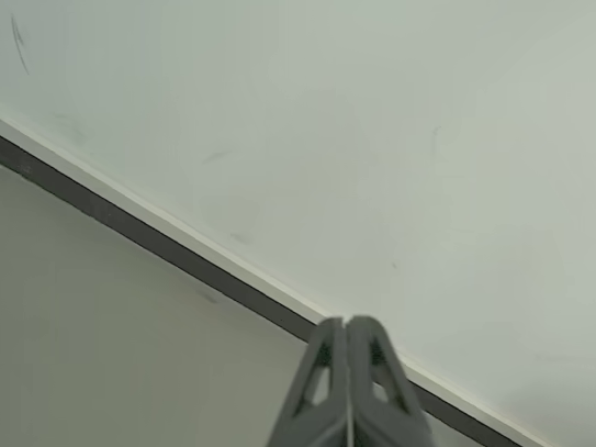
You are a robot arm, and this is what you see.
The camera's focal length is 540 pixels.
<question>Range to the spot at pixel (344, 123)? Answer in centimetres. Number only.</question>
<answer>66.1</answer>
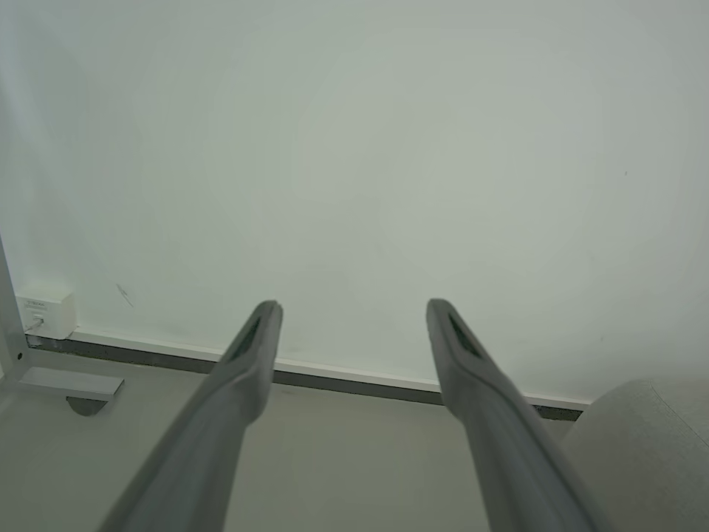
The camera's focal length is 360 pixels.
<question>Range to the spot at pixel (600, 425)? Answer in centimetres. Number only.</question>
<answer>57.9</answer>
